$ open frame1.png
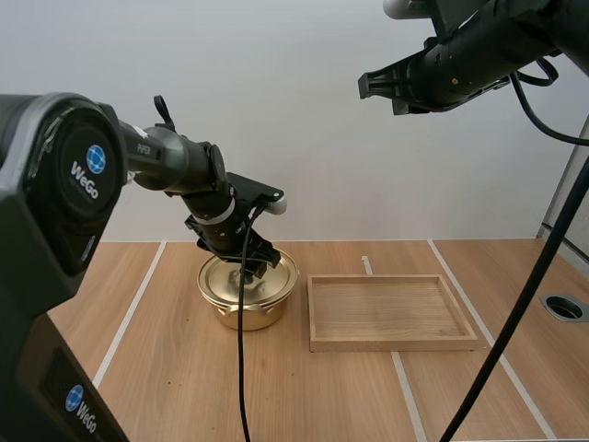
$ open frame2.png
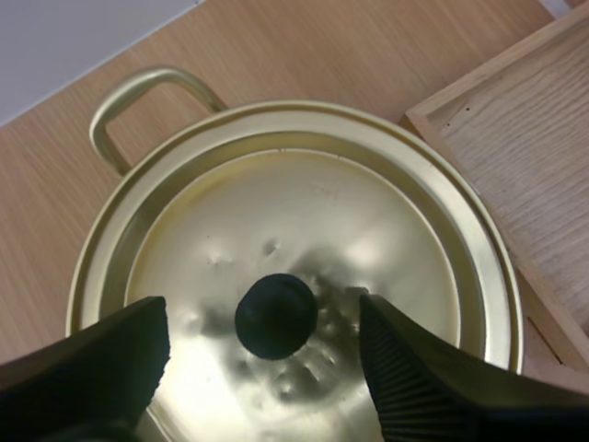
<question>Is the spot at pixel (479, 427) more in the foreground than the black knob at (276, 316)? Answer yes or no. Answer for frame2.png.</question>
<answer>yes</answer>
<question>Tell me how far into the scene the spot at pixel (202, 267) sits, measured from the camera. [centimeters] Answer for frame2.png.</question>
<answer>14.3</answer>
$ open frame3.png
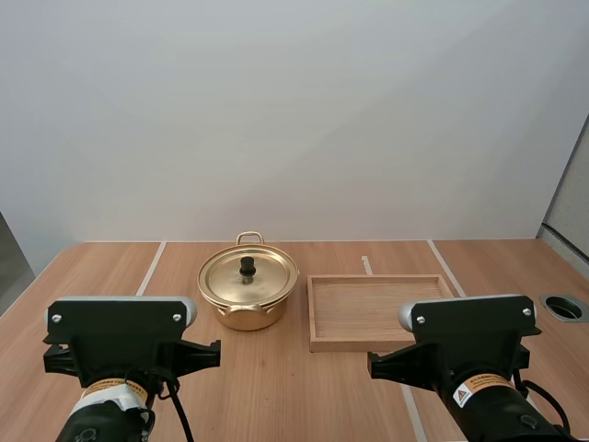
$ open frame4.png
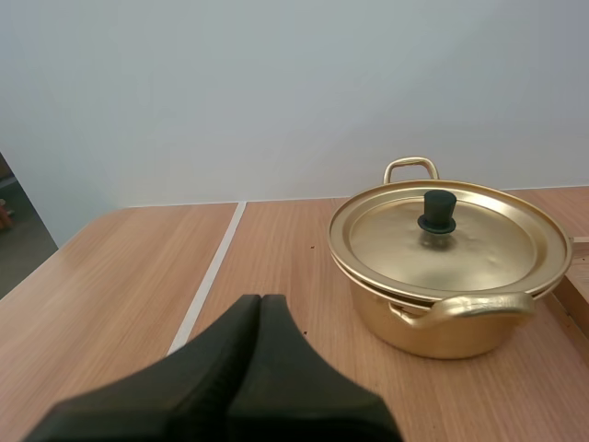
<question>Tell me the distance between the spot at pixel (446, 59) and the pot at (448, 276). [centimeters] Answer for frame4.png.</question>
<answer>28.3</answer>
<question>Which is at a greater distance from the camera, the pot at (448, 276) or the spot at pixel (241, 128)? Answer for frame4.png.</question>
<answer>spot at pixel (241, 128)</answer>
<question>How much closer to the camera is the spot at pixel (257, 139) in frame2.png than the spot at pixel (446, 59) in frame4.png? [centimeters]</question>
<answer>24.7</answer>
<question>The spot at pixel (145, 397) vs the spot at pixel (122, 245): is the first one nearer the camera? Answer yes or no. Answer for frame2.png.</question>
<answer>yes</answer>
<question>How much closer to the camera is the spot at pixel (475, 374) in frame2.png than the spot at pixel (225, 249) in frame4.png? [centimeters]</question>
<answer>34.6</answer>
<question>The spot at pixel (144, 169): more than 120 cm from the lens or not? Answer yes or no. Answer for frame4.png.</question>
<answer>no</answer>
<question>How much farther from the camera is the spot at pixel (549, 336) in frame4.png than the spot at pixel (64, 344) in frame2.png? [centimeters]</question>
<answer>18.6</answer>
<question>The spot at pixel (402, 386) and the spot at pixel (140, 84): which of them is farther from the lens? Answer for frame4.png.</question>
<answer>spot at pixel (140, 84)</answer>
